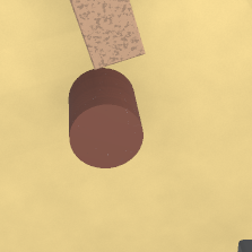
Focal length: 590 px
(1) What's the depth to the cylinder located at x=104, y=119?
Solution: 0.316 m
(2) What's the depth to the surface at x=216, y=225?
Solution: 0.422 m
(3) What's the depth to the surface at x=29, y=246?
Solution: 0.417 m
(4) What's the depth to the surface at x=166, y=45?
Solution: 0.350 m
